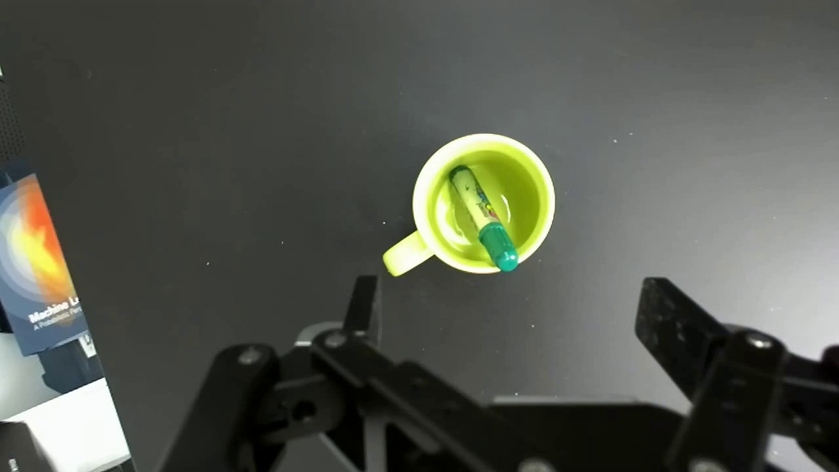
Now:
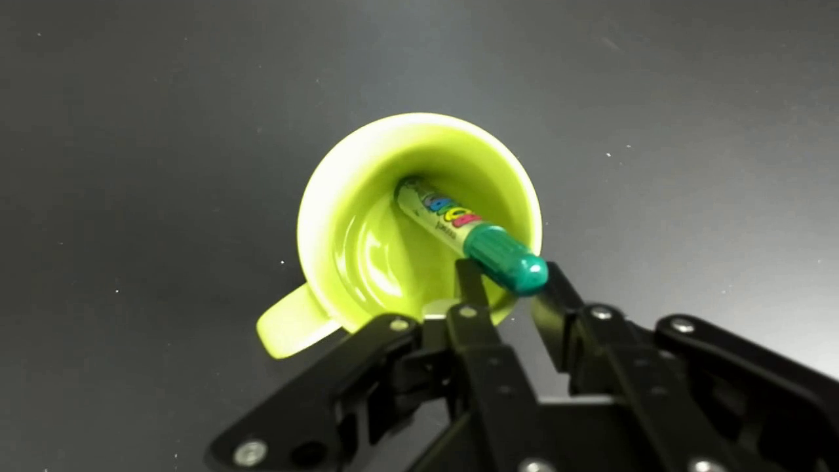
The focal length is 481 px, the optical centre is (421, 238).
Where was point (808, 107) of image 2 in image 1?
[782, 97]
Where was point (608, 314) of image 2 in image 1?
on the gripper
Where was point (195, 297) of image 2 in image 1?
[330, 245]
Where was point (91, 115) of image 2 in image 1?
[255, 124]
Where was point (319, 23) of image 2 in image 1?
[402, 49]
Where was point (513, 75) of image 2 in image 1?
[545, 82]
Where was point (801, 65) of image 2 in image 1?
[781, 61]
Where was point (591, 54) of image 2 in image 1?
[606, 61]
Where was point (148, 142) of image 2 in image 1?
[292, 142]
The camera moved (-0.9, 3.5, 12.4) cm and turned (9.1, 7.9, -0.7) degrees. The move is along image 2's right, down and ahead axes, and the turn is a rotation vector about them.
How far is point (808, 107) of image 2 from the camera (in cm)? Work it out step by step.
Same point in image 1: (782, 97)
Lens distortion: small
With the camera's turn undone = (782, 97) rotated by (-9.1, -7.9, 0.7) degrees = (680, 189)
Parallax in x = 680 - 808 = -128 px
Pixels from centre = 680 - 421 = 259 px
Depth = (focal length × move right - pixels from centre × move ahead) / parallax = (481 × (-0.9) - 259 × 12.4) / (-128) = (-432.9 - 3211.6) / (-128) = -3644.5 / (-128) = 28.5 cm
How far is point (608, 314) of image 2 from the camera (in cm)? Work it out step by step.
Same point in image 1: it moves with the camera, so can't triangulate
Depth by eye ≈ 12.8 cm
